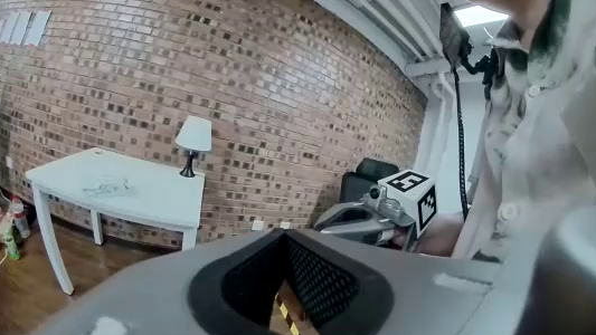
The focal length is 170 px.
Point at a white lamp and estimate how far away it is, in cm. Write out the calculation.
Position in the image: (195, 134)
Edges: (181, 146), (210, 146)
Size in the image = 210 - 181 = 29 px
Real size ≈ 16.1 cm
Distance = focal length · real size / size in the image = 170 · 16.1 / 29 = 94.4 cm
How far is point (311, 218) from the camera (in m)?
1.503
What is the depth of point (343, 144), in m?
1.496
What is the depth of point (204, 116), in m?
1.026
